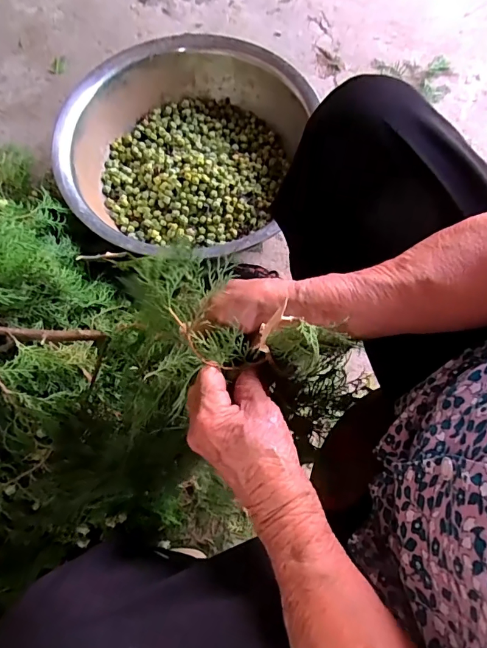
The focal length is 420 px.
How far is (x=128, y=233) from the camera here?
0.77 metres

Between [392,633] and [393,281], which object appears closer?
[392,633]

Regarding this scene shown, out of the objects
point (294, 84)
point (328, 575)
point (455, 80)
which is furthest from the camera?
point (455, 80)

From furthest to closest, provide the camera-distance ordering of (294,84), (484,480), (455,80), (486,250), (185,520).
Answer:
(455,80) → (294,84) → (185,520) → (486,250) → (484,480)

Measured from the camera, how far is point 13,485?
0.52 meters

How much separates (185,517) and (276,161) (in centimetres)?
64.8

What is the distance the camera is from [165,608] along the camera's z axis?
26.6 cm

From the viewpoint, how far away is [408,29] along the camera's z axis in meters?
0.97

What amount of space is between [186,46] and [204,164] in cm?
21.3

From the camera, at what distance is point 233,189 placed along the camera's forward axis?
76.9 centimetres

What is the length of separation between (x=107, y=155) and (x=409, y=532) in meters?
0.79

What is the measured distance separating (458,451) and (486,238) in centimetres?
14.3

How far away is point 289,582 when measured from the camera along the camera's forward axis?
26.5 cm

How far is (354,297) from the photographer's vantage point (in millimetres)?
314

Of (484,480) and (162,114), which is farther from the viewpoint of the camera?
(162,114)

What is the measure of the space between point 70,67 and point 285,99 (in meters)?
0.52

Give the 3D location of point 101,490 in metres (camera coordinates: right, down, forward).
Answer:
(-0.189, 0.223, 0.566)

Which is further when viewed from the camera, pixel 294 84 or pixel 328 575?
pixel 294 84

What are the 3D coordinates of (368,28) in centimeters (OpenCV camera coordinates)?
(28.7, -67.9, 97.2)

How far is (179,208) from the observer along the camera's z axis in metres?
0.75

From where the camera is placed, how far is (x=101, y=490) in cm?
56.6

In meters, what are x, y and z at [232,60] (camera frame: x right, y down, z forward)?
(-0.021, -0.481, 0.771)

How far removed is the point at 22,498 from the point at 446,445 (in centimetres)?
50.9
